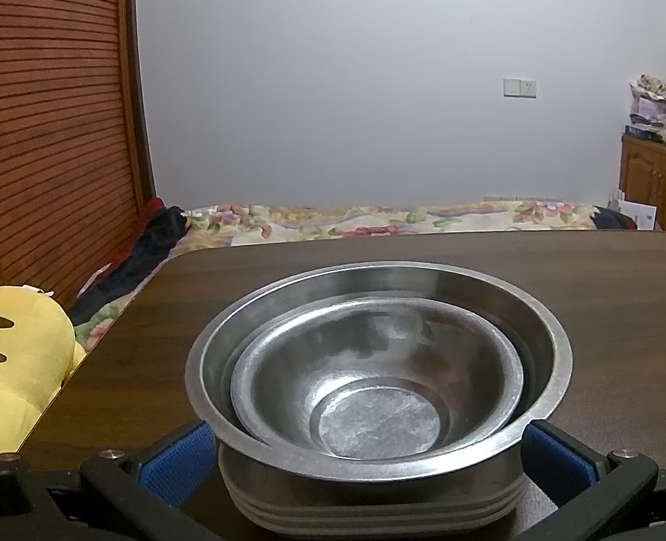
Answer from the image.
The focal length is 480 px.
Operator: Determine whether the point at (254, 308) is positioned at a distance of less than 0.1 metres from the camera. Format: JSON
Robot: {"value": false}
Operator: So how far away from us is the point at (573, 222) in this picture, in meters? Format: JSON
Robot: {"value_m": 1.36}
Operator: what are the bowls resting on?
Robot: A dark brown wooden table.
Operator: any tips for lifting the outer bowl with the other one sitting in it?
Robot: Grip both sides evenly, keep it level.
Operator: Which is closest to the camera between the point at (217, 527) and the point at (219, 241)? Format: JSON
Robot: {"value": "point at (217, 527)"}
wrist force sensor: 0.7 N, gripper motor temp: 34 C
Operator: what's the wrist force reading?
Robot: The wrist force sensor reads 0.7 N.
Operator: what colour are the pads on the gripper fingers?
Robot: The gripper pads are blue.
Operator: Please report the distance between the lens and the larger steel bowl at pixel (549, 344). Answer in meters. Format: JSON
Robot: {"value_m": 0.19}
